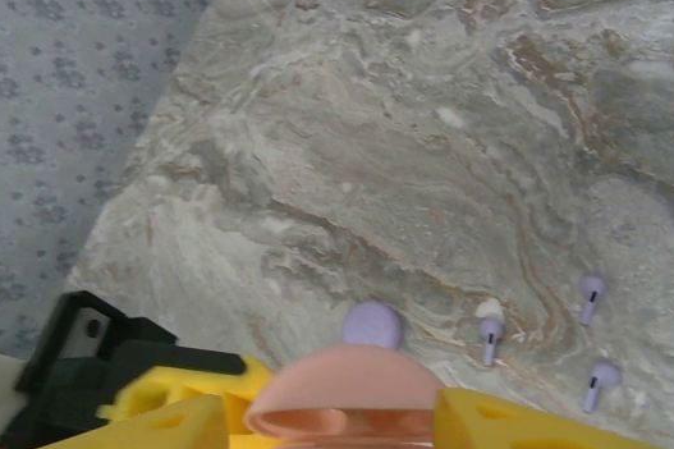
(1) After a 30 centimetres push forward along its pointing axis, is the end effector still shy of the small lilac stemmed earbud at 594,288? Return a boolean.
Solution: False
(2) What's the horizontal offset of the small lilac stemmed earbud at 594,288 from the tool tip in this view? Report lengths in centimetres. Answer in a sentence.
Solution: Compared with the fingertips, the small lilac stemmed earbud at 594,288 sits off to the side by 18.2 centimetres right.
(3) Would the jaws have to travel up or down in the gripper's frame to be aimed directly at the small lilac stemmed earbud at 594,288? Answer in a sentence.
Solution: In the gripper's own frame, pointing straight at the small lilac stemmed earbud at 594,288 requires the gripper to move down.
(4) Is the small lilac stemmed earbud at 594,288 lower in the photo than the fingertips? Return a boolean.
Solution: False.
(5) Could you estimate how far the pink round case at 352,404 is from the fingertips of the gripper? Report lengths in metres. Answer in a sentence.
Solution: Measured at the fingertips, my distance to the pink round case at 352,404 is 0.007 metres.
